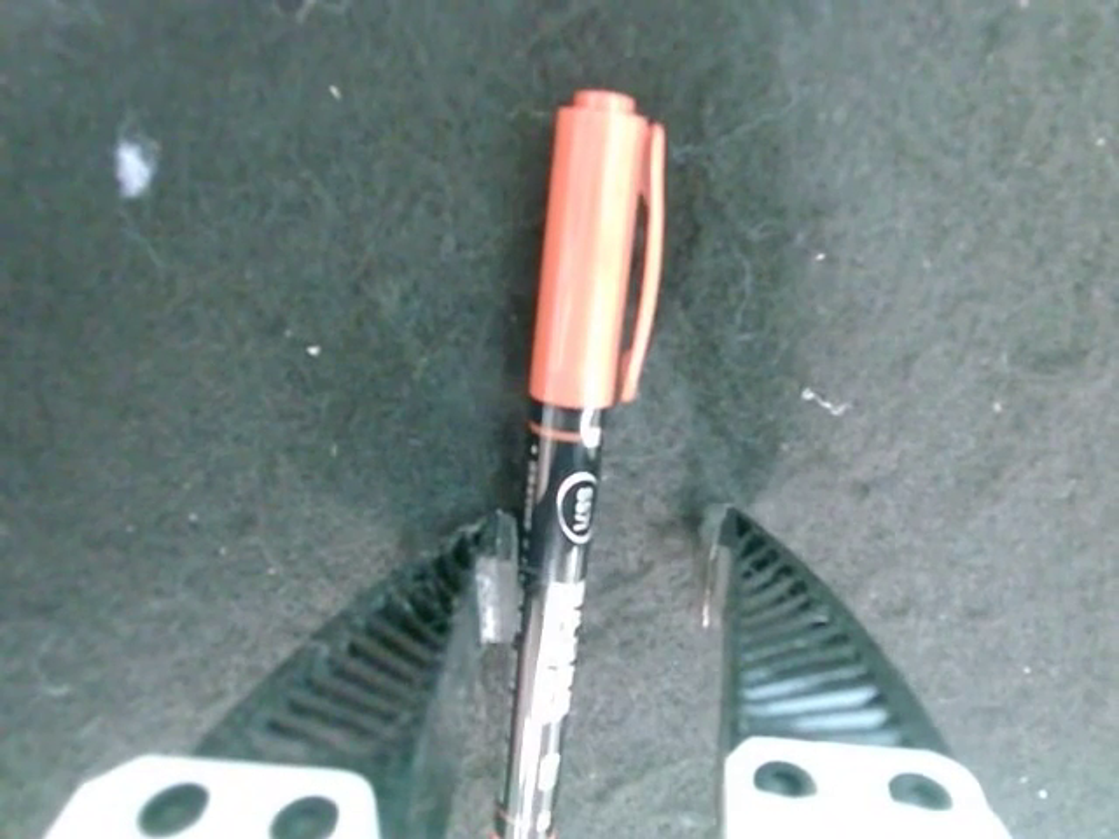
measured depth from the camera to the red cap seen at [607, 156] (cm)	10.6
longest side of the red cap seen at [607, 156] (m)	0.043
